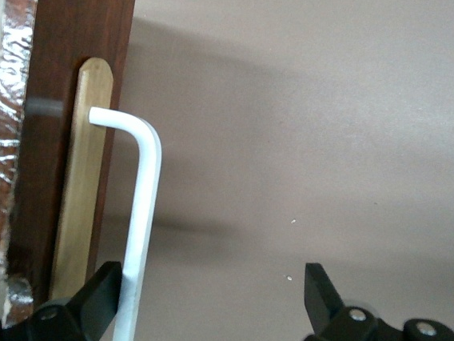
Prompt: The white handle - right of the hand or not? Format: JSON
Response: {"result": false}

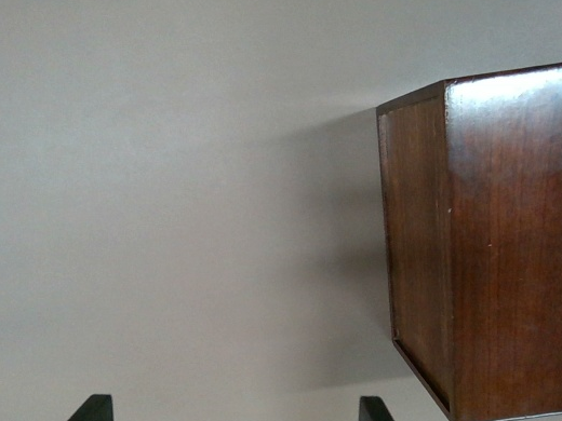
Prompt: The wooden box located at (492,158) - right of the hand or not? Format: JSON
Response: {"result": true}

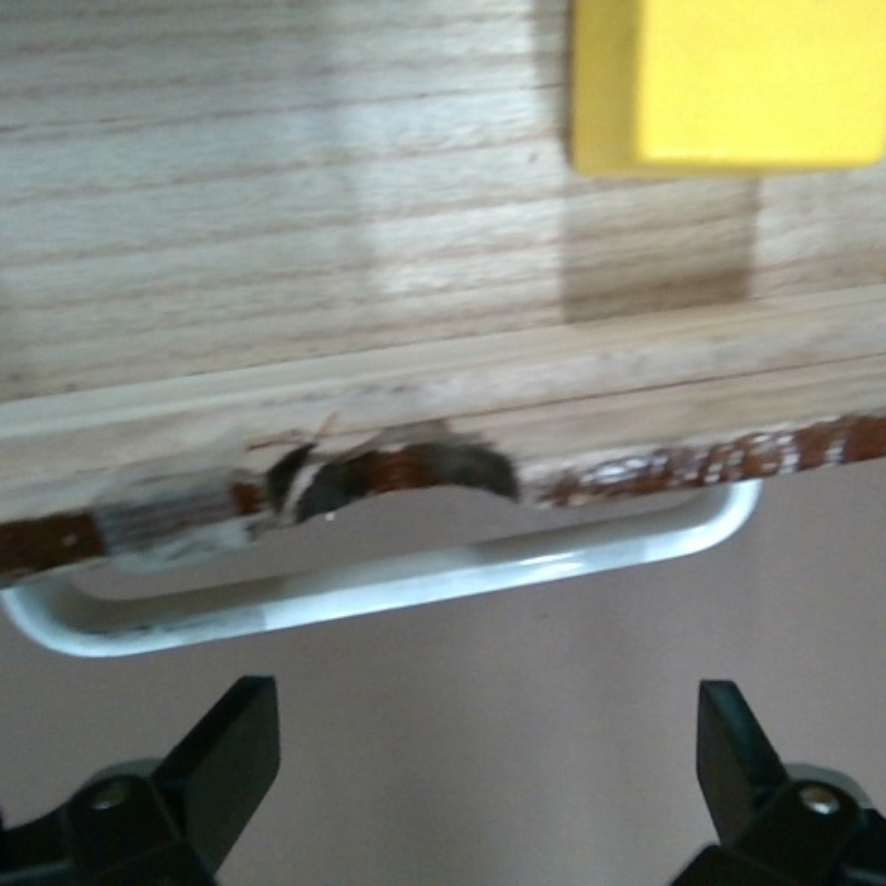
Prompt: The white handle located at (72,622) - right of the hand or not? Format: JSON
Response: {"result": false}

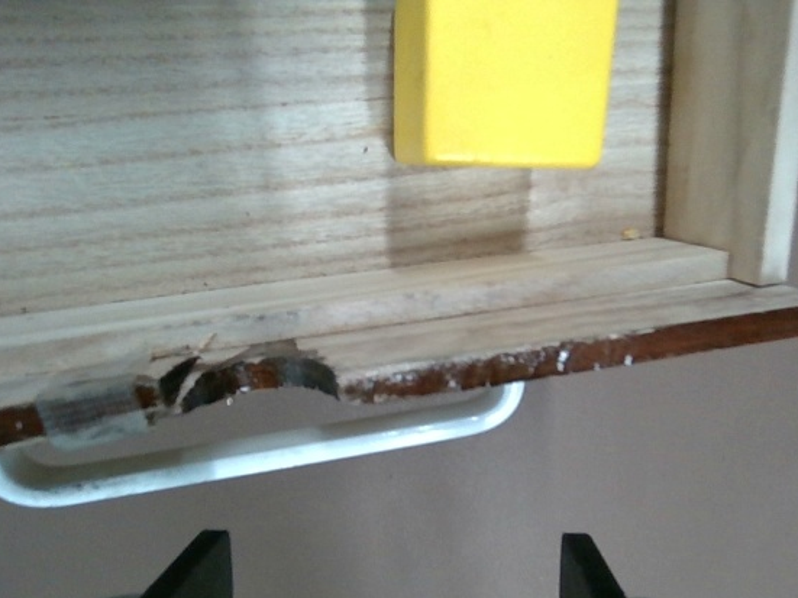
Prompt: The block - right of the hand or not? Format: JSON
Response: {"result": true}

